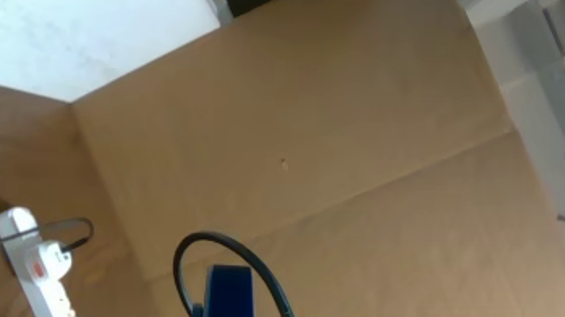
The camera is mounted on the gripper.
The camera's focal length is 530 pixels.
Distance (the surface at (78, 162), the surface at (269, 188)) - 0.38 metres
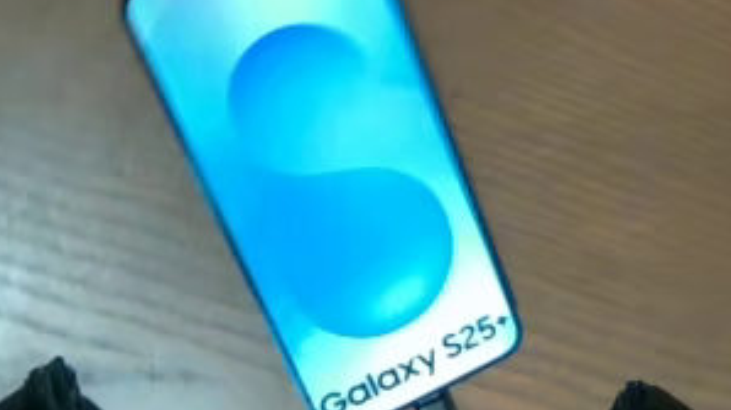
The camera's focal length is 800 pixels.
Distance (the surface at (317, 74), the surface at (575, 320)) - 0.13 metres
